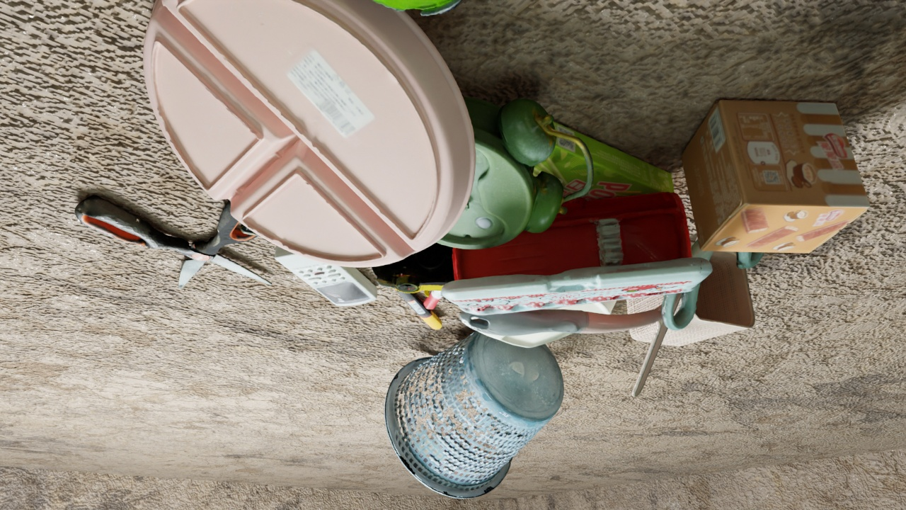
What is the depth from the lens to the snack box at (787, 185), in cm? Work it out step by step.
Opposite edges: (685, 178), (861, 178)
True span parallel to the image plane ≈ 13.6 cm
Span in pixels = 861 - 685 = 176 px
Focal length ≈ 650 px
Distance from the camera = focal length * true span / span in pixels = 650 * 13.6 / 176 = 50.2 cm
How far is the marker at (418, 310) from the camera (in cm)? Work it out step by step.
Opposite edges: (399, 291), (440, 329)
True span parallel to the image plane ≈ 7.2 cm
Span in pixels = sqrt((440 - 399)^2 + (329 - 291)^2) = 56 px
Distance from the camera = focal length * true span / span in pixels = 650 * 7.2 / 56 = 83.6 cm
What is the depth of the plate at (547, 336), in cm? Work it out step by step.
Opposite edges: (504, 342), (616, 302)
True span parallel to the image plane ≈ 13.4 cm
Span in pixels = sqrt((616 - 504)^2 + (342 - 302)^2) = 119 px
Distance from the camera = focal length * true span / span in pixels = 650 * 13.4 / 119 = 73.2 cm
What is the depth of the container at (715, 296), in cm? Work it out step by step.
Opposite edges: (627, 313), (747, 281)
True span parallel to the image plane ≈ 14.2 cm
Span in pixels = sqrt((747 - 627)^2 + (313 - 281)^2) = 124 px
Distance from the camera = focal length * true span / span in pixels = 650 * 14.2 / 124 = 74.4 cm
